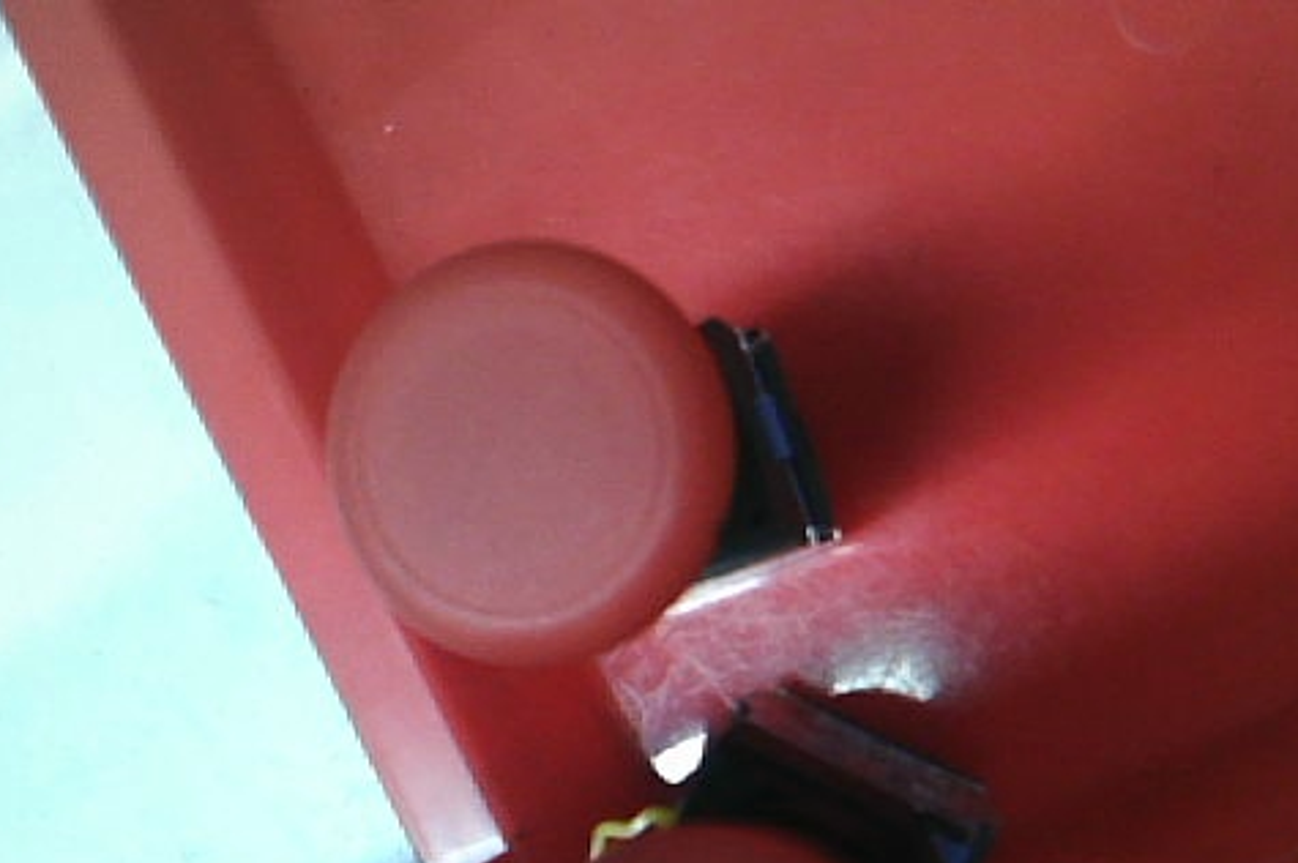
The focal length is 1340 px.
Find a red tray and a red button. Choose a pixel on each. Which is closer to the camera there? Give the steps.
Red tray: pixel (1176, 307), depth ≈ 18.1 cm
Red button: pixel (531, 430), depth ≈ 12.0 cm
Comparison: 12.0 < 18.1
Closer: red button
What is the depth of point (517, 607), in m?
0.122
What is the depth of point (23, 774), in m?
0.223
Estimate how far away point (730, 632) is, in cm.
19.6
